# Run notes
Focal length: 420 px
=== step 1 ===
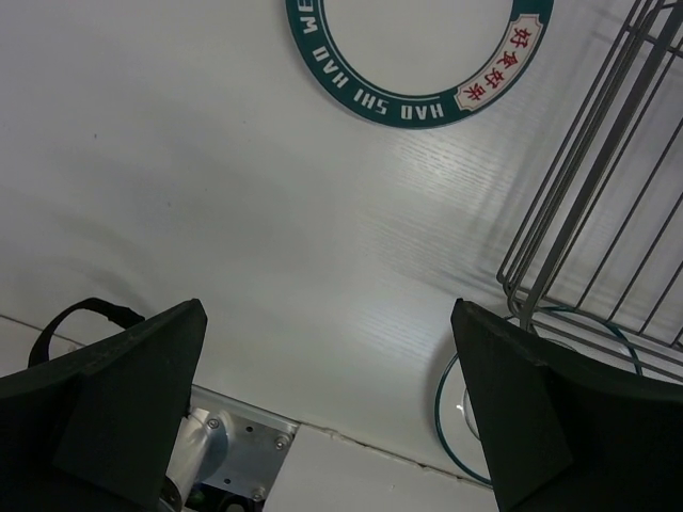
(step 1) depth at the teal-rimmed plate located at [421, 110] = 29.9cm.
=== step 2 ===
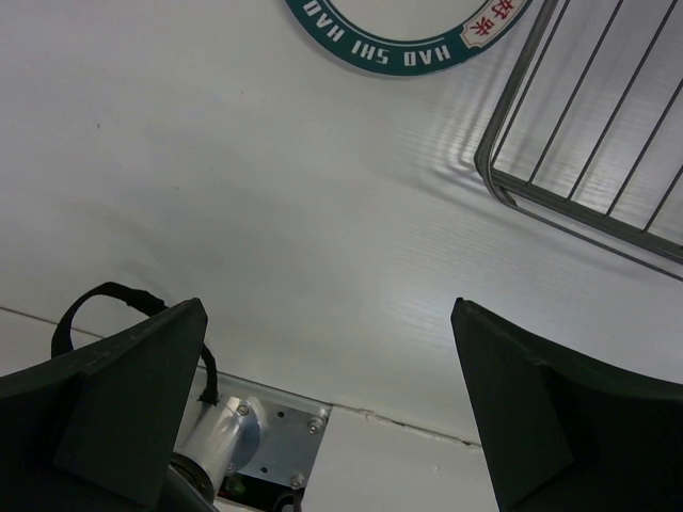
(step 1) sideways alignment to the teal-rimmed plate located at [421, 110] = Right 6.3cm.
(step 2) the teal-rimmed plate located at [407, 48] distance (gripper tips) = 21.0cm.
